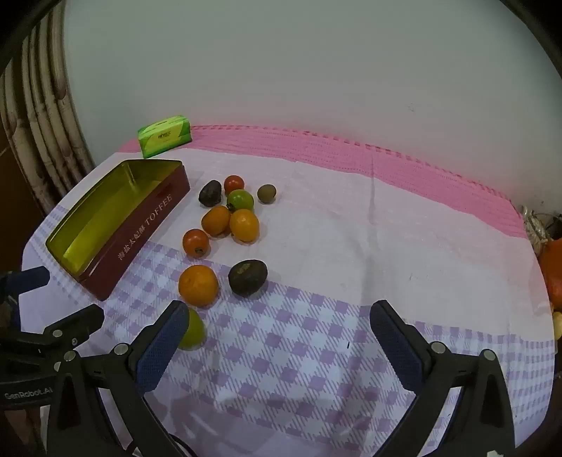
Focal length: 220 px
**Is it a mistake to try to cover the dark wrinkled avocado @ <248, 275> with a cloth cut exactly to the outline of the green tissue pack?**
no

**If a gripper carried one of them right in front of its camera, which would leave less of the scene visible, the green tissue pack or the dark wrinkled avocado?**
the green tissue pack

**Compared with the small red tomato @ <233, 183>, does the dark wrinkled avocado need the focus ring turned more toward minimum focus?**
yes

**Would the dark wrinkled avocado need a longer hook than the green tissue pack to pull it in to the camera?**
no

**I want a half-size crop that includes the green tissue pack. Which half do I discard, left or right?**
right

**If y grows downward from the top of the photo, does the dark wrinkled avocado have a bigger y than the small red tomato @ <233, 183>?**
yes

